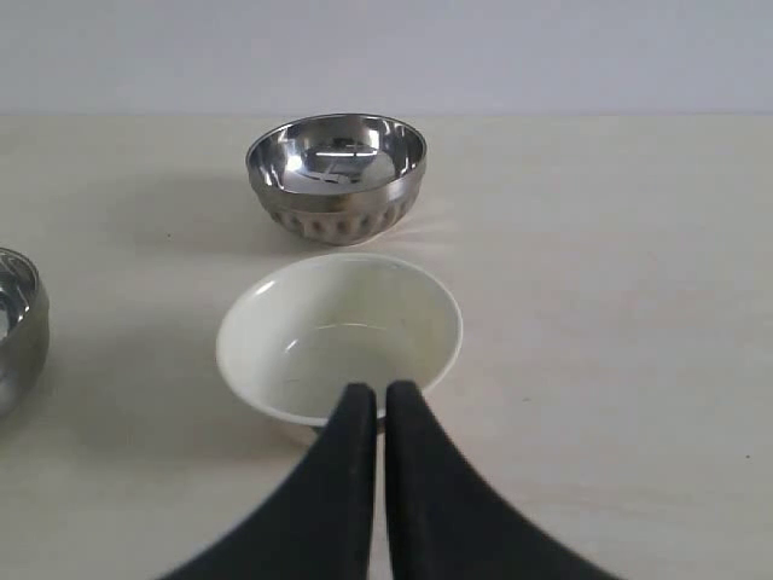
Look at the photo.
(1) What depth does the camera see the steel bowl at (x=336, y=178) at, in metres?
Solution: Approximately 0.493 m.
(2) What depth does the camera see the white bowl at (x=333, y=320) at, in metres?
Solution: Approximately 0.377 m.
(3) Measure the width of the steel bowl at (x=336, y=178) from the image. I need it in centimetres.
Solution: Approximately 12.2 cm.
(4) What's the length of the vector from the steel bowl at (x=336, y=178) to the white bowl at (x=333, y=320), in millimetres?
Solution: Approximately 158 mm.
